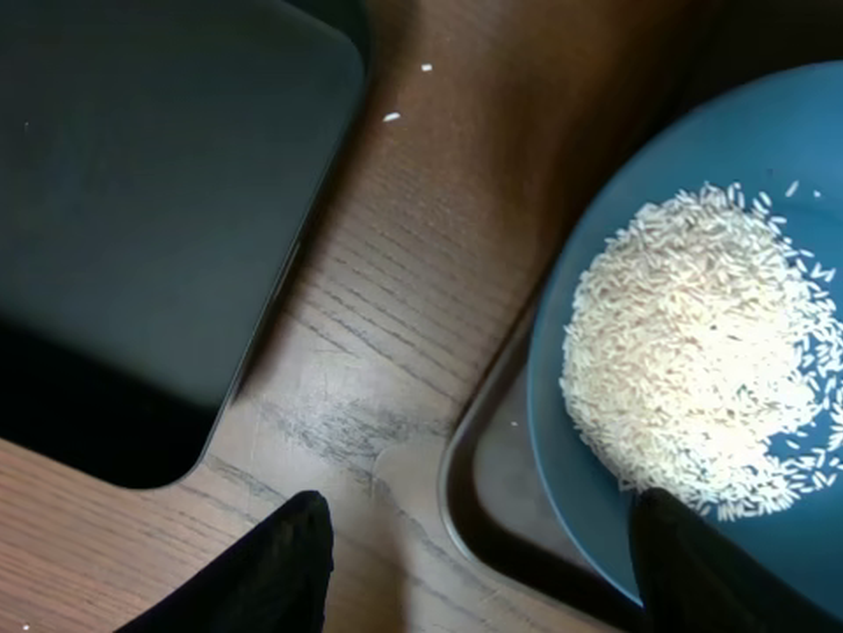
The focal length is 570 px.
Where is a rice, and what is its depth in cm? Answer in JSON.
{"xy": [691, 378], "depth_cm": 22.7}
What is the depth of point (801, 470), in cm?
24.2
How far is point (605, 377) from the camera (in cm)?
22.3
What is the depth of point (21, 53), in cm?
20.4
